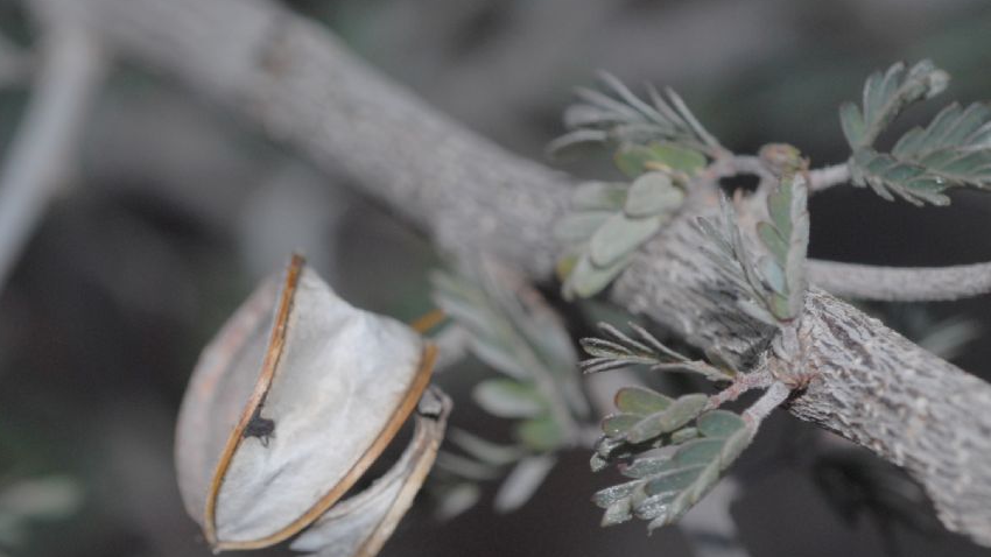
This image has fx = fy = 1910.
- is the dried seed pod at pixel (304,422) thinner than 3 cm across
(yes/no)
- Yes.
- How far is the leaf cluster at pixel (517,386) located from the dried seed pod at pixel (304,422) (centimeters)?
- 2.6 cm.
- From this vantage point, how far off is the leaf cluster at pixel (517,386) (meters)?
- 0.140 m.
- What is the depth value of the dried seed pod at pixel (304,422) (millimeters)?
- 119 mm.
